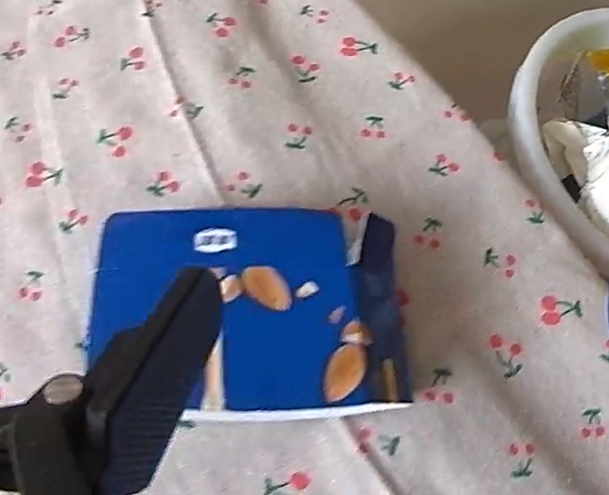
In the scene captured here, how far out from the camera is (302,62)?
9.73 inches

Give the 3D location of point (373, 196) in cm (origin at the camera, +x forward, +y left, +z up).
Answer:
(21.7, -2.7, 2.0)

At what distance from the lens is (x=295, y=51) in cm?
25.0

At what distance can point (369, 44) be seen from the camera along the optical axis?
253 millimetres

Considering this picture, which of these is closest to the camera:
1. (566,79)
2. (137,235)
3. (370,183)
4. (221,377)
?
(221,377)

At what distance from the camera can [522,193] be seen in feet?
0.725

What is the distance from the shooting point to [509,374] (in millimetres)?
191

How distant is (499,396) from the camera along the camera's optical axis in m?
0.185

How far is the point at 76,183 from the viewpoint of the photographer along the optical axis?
0.709 feet

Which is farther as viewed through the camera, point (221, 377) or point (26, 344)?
point (26, 344)

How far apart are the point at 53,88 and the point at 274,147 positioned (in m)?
0.110

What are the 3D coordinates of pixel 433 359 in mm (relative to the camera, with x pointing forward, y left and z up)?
(190, -43, -40)

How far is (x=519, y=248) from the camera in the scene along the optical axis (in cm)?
21.2

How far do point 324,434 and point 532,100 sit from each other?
0.617ft

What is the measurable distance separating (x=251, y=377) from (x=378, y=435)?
4.7cm

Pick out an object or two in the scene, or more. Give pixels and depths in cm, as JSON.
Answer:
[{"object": "blue carton", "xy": [257, 310], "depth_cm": 17.7}]

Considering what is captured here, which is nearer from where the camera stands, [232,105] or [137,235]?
[137,235]
